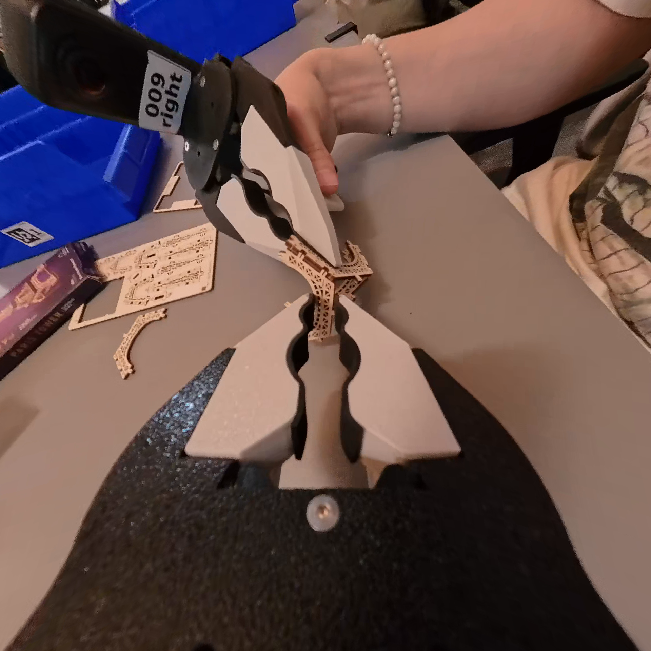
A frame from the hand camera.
the surface at column 471, row 220 distance to camera (centimetres): 21.1
the surface at column 295, row 307 vs the surface at column 406, row 35 farther: surface at column 406, row 35
spatial distance the surface at column 494, row 551 to the surface at column 295, row 307 (centimetres): 9.6
